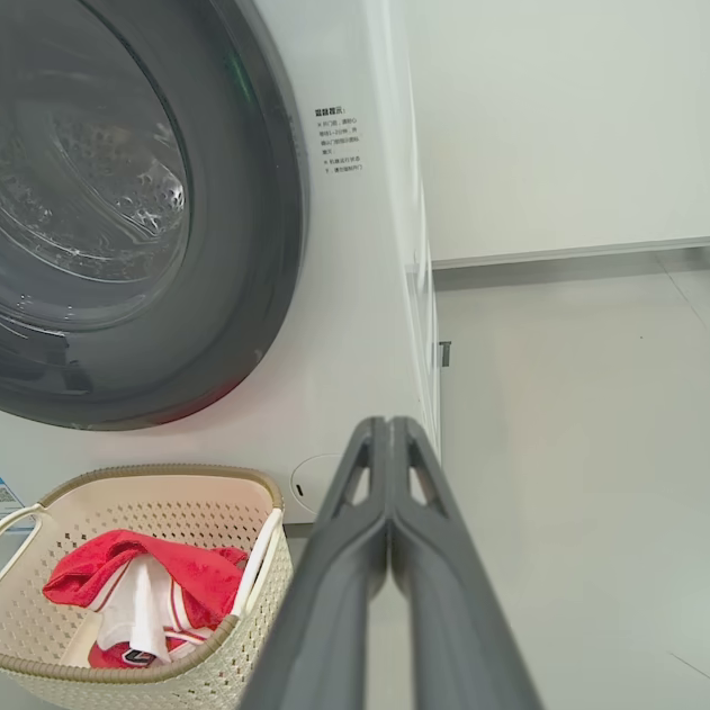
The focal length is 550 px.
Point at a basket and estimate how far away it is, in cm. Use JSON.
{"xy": [204, 505], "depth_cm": 61.6}
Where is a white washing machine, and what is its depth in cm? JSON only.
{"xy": [79, 168], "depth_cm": 45.4}
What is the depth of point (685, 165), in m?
0.930
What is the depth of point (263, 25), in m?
0.362
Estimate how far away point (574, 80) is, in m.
0.872
